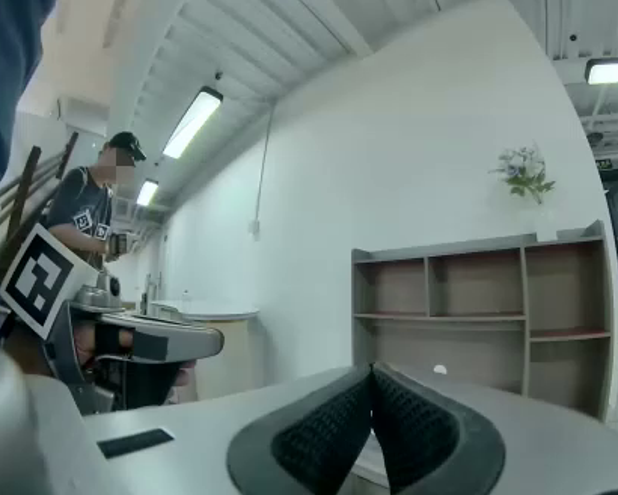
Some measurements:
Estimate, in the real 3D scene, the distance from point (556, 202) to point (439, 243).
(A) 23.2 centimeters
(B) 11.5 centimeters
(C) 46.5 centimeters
(C)
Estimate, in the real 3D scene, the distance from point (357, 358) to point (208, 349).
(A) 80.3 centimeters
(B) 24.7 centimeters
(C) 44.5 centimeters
(A)
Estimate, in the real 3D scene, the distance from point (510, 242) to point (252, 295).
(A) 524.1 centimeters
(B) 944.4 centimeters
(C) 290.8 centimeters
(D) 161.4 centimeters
(D)
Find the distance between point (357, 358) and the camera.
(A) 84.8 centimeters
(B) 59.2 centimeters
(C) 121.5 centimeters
(A)
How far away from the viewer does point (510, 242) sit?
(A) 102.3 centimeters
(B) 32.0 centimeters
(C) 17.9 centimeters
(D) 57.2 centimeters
(D)
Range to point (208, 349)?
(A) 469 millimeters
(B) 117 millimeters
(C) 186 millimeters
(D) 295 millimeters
(C)
